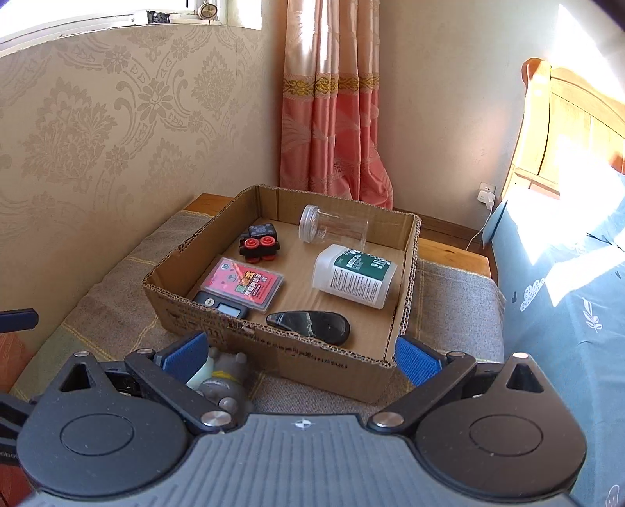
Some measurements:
Q1. Estimate the distance from the camera to point column 93, row 241. (in centimeters)
A1. 35.7cm

Q2. How far away does point column 298, row 349 sit from the point where this was shot? (in centimeters)
A2. 22.8cm

Q3. Depth estimate for point column 419, row 323, please. (in centimeters)
A3. 33.4cm

Q4. Need depth of point column 331, row 141 from the camera. (in centimeters)
A4. 87.4cm

Q5. please estimate depth for point column 268, row 67
(in centimeters)
A5. 68.2cm

Q6. which is deeper point column 421, row 131 or point column 531, row 365
A6. Point column 421, row 131

